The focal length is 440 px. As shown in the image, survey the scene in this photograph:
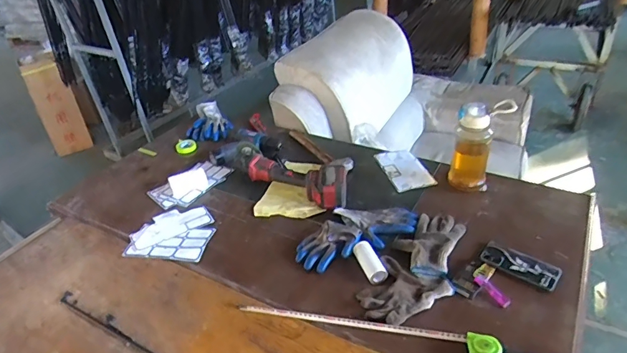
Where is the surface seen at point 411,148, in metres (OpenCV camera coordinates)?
(0.477, -0.138, 2.122)

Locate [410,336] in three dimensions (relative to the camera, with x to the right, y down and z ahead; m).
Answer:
(0.183, 0.302, 0.825)

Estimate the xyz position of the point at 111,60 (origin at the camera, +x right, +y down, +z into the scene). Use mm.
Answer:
(-1080, -618, 2334)

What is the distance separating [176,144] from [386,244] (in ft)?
2.866

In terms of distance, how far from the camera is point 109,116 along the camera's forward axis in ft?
8.690

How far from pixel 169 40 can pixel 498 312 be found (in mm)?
2187

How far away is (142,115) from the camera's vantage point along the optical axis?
2.341 m

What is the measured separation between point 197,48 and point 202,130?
1.131m

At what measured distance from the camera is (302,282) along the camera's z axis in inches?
37.89

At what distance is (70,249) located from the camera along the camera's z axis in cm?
111.4

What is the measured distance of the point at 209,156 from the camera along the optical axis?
1.373 meters

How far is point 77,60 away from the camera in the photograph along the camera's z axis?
2.484 m

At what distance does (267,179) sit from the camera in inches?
50.11

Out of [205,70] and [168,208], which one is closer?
[168,208]

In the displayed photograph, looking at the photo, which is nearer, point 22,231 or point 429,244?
point 429,244

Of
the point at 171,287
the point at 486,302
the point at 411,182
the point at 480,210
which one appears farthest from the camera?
the point at 411,182

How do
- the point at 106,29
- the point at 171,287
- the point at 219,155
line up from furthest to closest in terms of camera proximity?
the point at 106,29
the point at 219,155
the point at 171,287

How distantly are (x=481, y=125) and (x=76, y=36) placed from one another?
2275mm

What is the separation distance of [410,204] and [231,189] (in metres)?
0.520

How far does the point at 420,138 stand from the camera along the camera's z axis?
212.3cm

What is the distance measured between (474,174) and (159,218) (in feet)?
2.803

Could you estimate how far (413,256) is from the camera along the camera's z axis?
0.971 m

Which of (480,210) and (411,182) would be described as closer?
(480,210)
